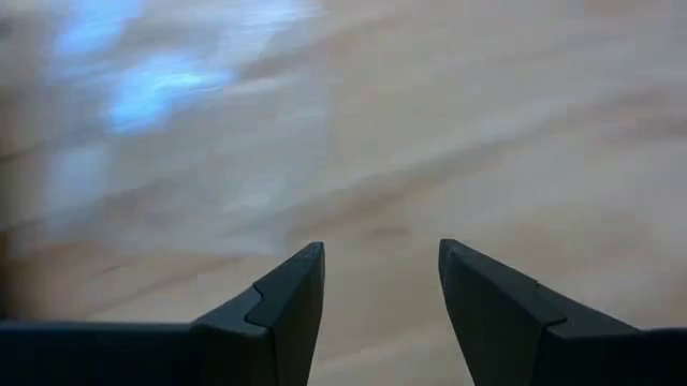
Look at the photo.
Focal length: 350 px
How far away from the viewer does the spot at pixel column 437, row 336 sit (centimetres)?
19.1 centimetres
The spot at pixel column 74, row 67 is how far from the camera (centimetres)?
21.6 centimetres
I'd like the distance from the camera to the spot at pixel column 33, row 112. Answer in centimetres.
21.6 centimetres
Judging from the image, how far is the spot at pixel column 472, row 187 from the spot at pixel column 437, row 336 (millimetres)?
85 millimetres
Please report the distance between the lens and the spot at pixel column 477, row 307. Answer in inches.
3.1 inches
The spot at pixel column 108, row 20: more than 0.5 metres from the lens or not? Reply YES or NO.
NO
